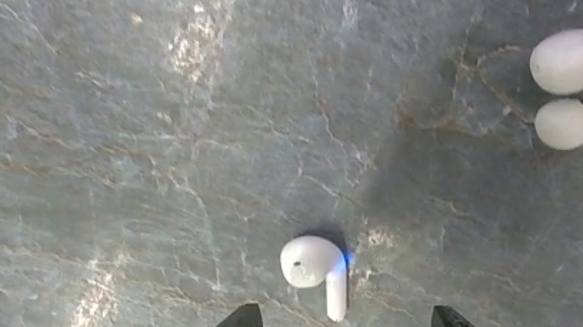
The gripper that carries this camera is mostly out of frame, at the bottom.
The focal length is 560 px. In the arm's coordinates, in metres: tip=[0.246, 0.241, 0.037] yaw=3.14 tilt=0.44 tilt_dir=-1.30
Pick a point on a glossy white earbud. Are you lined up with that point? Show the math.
Glossy white earbud: at (570, 59)
Where the gripper would land: (357, 271)
Offset right in the picture ≈ 0.051 m
Offset up in the picture ≈ 0.066 m
Picture right, in the arm's axes = (cos(yaw), sin(yaw)) = (cos(3.14), sin(3.14)) = (-1.000, 0.002)
Picture up, in the arm's axes = (-sin(yaw), cos(yaw)) = (-0.002, -1.000)
Move = offset right × picture right + offset up × picture up = 0.051 × (-1.000, 0.002) + 0.066 × (-0.002, -1.000) = (-0.051, -0.066) m
Target = tip + move = (0.246, 0.241) + (-0.051, -0.066) = (0.195, 0.175) m
Length of the move = √((-0.051)² + (-0.066)²) = 0.083 m
Lined up (within 0.02 m)? 0.083 ≥ 0.02, so no
